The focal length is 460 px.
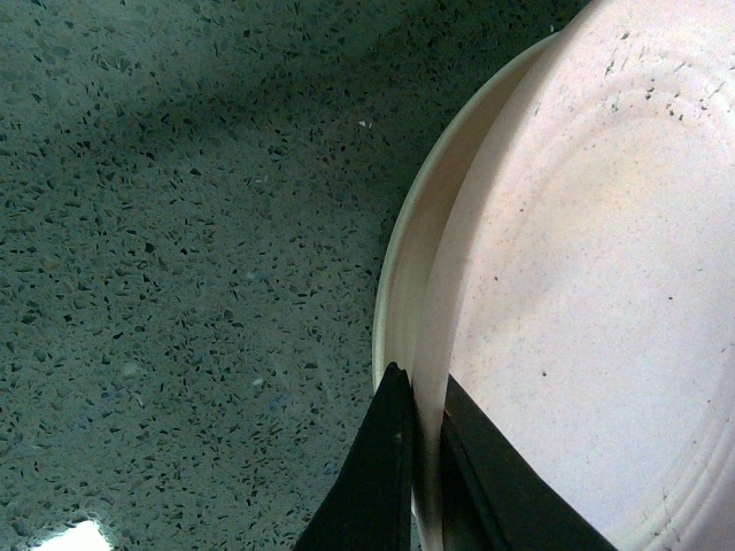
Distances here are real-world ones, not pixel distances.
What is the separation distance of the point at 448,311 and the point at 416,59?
0.117 meters

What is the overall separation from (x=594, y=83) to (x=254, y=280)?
0.110 m

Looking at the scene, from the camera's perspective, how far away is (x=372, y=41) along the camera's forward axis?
0.151 metres

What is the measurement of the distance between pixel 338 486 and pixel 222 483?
10.2 cm

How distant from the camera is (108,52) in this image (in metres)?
0.124

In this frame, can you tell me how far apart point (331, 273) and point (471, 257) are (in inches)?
3.37

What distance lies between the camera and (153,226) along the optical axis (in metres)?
0.133

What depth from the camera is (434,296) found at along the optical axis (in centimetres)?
7.7

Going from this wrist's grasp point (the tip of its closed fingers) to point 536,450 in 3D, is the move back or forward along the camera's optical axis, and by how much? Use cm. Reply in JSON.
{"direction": "forward", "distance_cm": 2.9}

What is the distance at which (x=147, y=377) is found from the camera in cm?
13.7

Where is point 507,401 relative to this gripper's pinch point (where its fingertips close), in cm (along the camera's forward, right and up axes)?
(2.3, 2.9, -1.1)

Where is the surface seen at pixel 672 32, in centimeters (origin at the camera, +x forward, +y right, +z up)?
(11.8, 7.9, 6.5)

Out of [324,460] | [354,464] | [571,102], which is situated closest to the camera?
[354,464]

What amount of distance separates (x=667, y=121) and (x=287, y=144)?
116 mm

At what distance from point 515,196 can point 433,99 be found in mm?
63

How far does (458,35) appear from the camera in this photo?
0.532 ft

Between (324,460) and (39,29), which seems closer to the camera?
(39,29)

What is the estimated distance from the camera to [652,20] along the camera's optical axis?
0.368ft

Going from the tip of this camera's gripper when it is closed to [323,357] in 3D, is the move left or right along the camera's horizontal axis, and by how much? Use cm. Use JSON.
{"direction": "left", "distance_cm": 2.4}

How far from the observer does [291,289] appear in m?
0.150

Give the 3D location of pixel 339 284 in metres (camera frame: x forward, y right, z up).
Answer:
(0.157, -0.009, -0.001)

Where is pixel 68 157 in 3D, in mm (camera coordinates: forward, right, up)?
(123, -81, 34)

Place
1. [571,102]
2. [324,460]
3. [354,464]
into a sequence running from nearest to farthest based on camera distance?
[354,464], [571,102], [324,460]

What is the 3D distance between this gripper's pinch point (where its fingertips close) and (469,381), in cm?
2.4

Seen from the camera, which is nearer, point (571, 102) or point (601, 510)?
point (571, 102)

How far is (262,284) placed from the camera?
0.481 ft

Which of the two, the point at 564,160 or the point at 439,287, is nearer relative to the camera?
the point at 439,287
